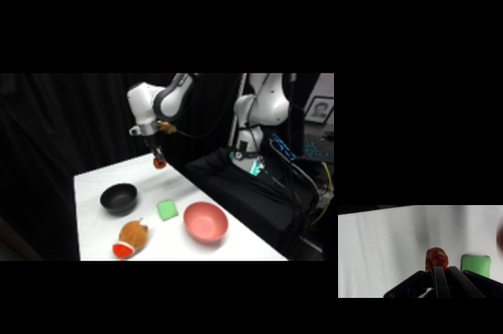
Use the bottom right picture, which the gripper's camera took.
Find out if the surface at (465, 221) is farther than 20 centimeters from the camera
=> Yes
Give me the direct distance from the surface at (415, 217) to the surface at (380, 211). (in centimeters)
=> I'd say 11.5 centimeters.
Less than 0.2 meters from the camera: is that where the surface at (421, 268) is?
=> No
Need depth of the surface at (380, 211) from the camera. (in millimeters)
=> Depth: 288 millimeters.
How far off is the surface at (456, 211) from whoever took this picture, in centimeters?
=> Looks like 30.0 centimeters.
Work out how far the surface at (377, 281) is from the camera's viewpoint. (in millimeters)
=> The surface at (377, 281) sits about 313 millimeters away.
